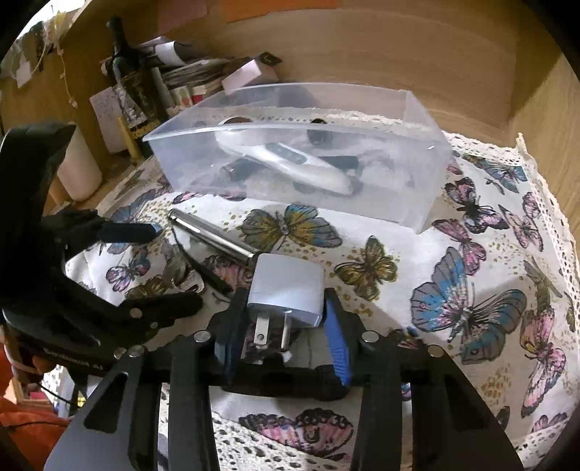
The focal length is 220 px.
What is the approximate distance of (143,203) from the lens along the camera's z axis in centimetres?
22.0

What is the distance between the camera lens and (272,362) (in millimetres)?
108

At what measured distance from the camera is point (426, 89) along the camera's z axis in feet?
0.81

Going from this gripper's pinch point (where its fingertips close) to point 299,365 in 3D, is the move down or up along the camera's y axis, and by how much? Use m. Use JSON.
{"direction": "down", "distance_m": 0.031}

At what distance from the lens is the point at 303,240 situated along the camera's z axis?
0.16 m

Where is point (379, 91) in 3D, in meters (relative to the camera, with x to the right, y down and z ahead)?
(0.113, -0.176, 0.205)

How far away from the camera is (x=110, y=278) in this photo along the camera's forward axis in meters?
0.16

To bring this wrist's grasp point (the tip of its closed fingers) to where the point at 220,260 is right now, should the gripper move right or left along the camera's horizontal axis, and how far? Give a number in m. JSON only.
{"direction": "left", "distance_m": 0.048}

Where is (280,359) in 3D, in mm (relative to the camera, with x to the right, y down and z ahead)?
(-2, 65, 109)

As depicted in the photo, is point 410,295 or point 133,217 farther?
point 133,217

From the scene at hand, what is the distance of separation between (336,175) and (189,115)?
0.19m

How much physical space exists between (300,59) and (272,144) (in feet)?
0.94

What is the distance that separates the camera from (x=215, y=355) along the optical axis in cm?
7.0

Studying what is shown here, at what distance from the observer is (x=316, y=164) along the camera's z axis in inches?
5.73

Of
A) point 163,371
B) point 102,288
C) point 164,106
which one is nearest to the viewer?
point 163,371

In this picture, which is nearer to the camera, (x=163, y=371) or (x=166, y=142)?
(x=163, y=371)

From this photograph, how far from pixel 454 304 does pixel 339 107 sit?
27.3cm

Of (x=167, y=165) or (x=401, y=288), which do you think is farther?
(x=167, y=165)

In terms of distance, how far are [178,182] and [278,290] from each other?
17.6 centimetres

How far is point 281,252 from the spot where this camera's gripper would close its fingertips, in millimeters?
38

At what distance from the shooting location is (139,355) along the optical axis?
0.06 m

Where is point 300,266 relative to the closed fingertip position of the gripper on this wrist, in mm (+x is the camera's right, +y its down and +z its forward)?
(7, -23, -18)

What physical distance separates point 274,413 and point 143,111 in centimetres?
40.3

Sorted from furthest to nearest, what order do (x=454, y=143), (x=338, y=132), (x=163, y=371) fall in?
(x=454, y=143), (x=338, y=132), (x=163, y=371)

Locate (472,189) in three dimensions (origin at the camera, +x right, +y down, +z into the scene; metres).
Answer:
(0.203, -0.054, 0.173)

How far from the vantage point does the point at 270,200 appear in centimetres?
19.1

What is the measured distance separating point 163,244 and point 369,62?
0.39 m
